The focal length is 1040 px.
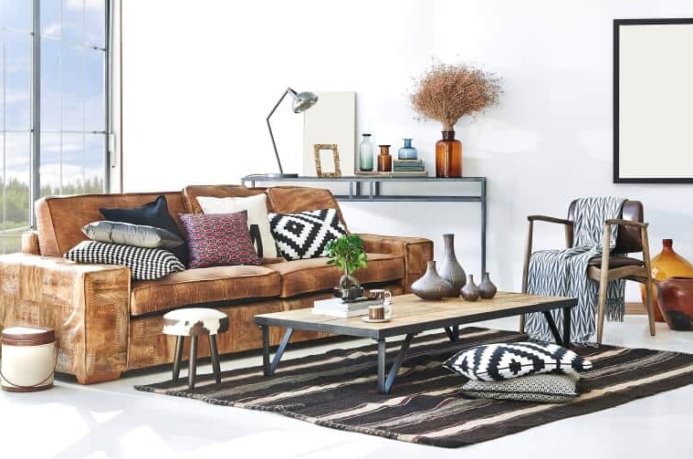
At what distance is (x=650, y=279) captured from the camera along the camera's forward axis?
5.87 metres

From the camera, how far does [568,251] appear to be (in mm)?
5861

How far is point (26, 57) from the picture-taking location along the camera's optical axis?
6310 millimetres

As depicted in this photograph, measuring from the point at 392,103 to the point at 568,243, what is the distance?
1.69 meters

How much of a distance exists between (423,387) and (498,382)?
35 centimetres

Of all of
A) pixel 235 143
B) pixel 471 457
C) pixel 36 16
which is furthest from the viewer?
pixel 235 143

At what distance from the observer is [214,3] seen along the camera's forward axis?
7.51 m

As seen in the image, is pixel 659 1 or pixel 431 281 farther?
pixel 659 1

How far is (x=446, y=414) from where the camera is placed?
3.84 m

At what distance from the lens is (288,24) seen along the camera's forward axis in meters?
7.37

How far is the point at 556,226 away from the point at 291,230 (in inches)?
79.8

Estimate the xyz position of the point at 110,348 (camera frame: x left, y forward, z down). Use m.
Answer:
(1.03, 4.51, 0.52)

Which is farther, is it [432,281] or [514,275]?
[514,275]

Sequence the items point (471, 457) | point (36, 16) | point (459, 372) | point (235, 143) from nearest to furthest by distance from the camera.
point (471, 457)
point (459, 372)
point (36, 16)
point (235, 143)

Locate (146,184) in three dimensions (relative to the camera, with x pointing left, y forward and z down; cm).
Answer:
(146, 759, -33)

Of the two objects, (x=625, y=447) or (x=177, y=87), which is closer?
(x=625, y=447)

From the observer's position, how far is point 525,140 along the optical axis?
6985 mm

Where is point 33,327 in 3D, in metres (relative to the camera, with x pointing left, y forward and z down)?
(1.39, 4.60, 0.43)

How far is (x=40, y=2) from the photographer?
6420mm

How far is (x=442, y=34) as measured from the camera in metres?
7.12

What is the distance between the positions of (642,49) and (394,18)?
168cm

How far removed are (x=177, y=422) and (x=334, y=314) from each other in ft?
3.19

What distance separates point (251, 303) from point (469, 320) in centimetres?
123
